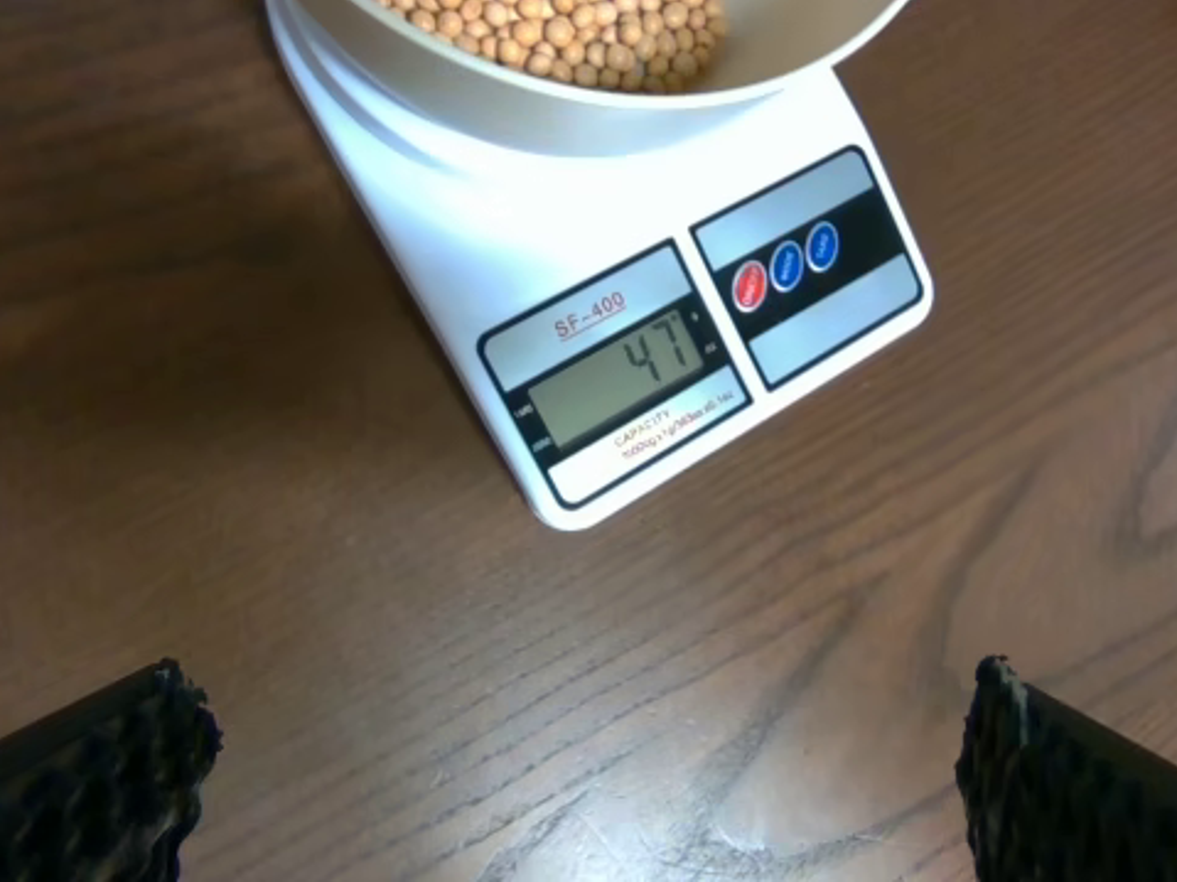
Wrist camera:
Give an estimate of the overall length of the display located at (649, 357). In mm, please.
50 millimeters
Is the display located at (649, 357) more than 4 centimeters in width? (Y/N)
N
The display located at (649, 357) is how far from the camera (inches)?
9 inches
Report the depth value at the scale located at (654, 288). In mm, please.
232 millimeters
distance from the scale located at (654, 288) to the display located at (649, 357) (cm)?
2 centimeters
